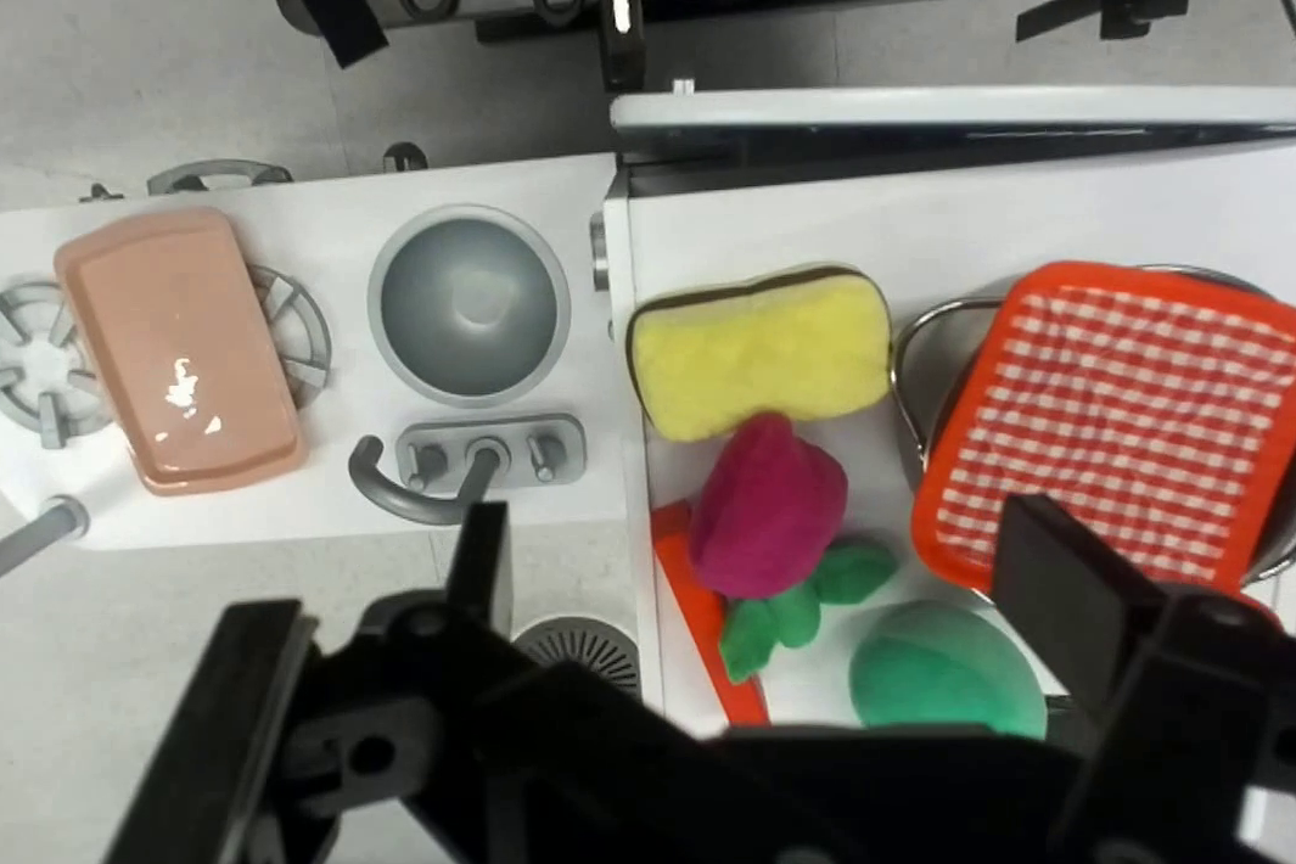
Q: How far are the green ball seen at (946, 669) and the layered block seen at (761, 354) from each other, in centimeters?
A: ~13.4 centimeters
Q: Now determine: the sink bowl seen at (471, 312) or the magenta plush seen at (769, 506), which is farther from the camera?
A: the sink bowl
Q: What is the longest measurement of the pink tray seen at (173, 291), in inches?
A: around 9.1 inches
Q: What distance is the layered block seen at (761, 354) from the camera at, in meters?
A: I'd estimate 0.285 meters.
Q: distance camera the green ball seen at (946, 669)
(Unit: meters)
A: That's 0.316 meters.
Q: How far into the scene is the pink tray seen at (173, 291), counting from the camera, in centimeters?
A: The depth is 71.5 centimeters.
